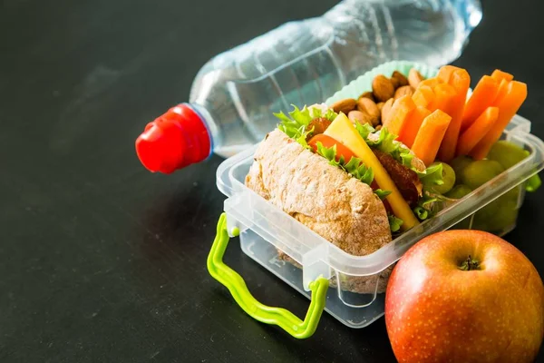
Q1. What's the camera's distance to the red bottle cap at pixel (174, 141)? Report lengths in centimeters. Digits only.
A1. 85.2

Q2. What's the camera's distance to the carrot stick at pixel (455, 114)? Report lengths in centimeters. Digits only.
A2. 77.8

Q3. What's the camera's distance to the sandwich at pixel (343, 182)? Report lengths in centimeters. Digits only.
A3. 72.0

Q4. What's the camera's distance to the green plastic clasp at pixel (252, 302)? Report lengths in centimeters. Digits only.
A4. 75.7

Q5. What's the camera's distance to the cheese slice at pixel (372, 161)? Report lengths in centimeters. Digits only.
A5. 73.1

